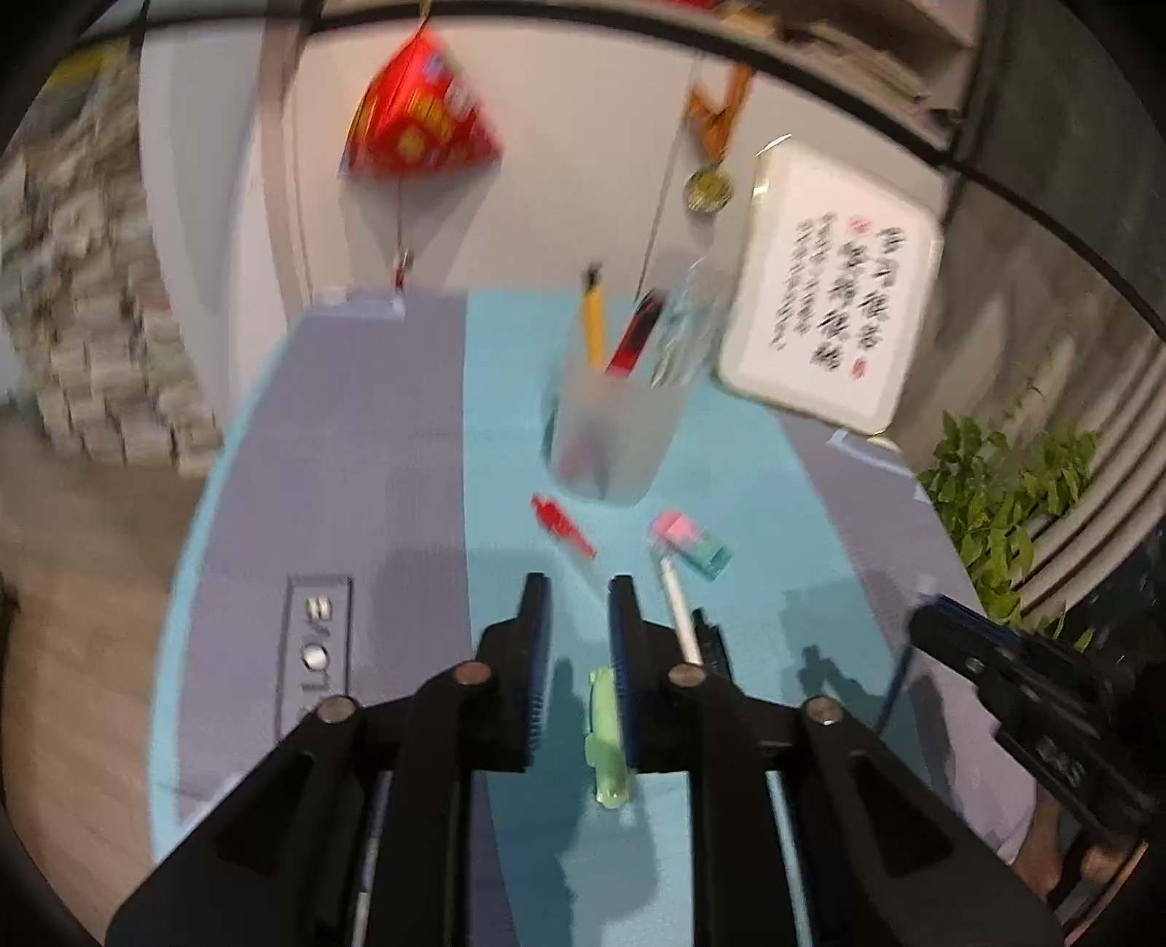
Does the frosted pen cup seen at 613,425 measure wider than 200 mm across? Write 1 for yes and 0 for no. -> 0
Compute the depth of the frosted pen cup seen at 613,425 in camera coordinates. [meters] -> 0.221 m
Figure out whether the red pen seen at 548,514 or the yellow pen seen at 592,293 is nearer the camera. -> the yellow pen
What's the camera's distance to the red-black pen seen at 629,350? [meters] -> 0.244 m
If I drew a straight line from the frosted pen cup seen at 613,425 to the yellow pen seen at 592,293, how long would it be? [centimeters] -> 7.1 cm
